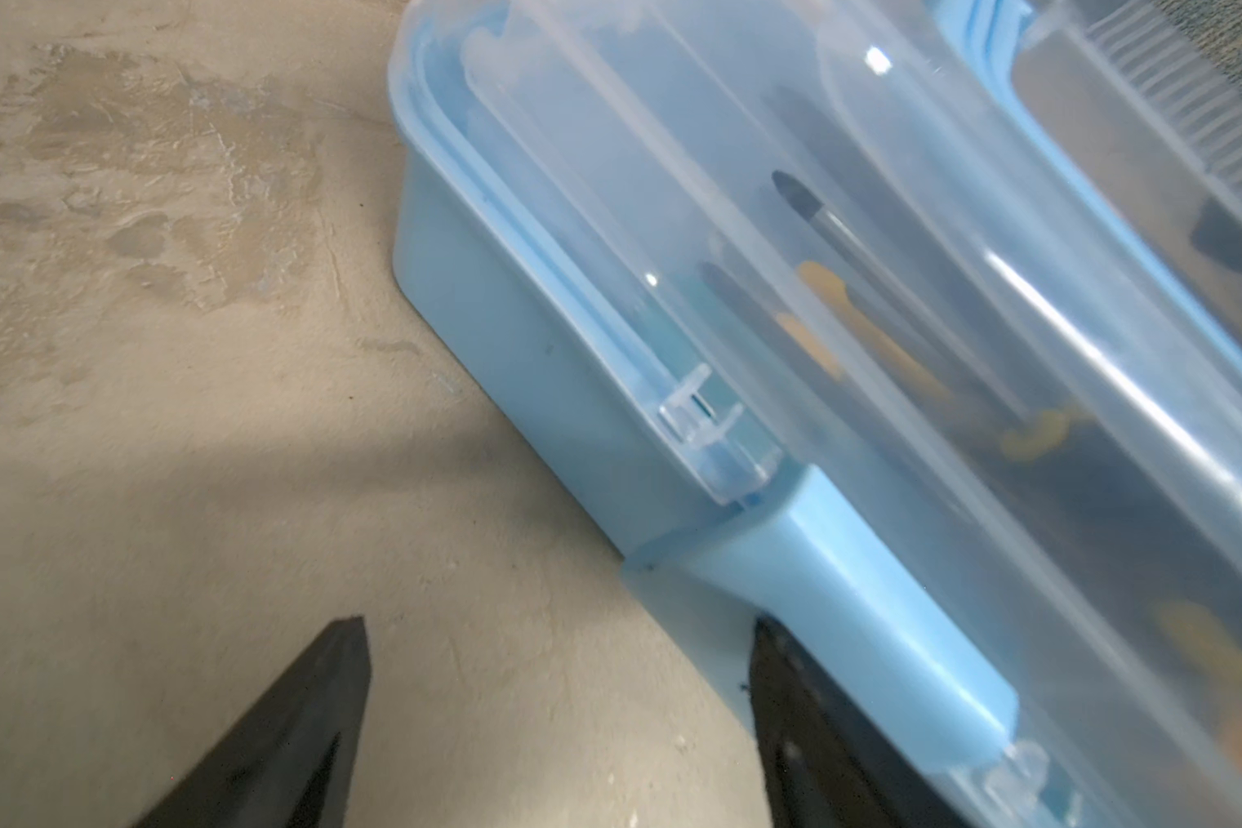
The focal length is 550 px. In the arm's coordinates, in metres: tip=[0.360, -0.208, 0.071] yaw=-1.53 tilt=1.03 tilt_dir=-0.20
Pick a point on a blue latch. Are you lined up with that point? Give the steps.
Blue latch: at (861, 585)
Spot straight below the gripper: (472, 662)
Error right in the picture ≈ 0.032 m
Error up in the picture ≈ 0.008 m
Picture right, in the arm's axes = (cos(yaw), sin(yaw)) = (cos(-1.53), sin(-1.53)) = (0.041, -0.999)
Picture up, in the arm's axes = (-sin(yaw), cos(yaw)) = (0.999, 0.041)
Move = error right * picture right + error up * picture up = 0.032 * (0.041, -0.999) + 0.008 * (0.999, 0.041) = (0.009, -0.032) m
Target = tip + move = (0.360, -0.208) + (0.009, -0.032) = (0.369, -0.240) m
Length of the move = sqrt(0.009^2 + (-0.032)^2) = 0.033 m
Lined up (within 0.02 m)? 0.033 >= 0.02, so no
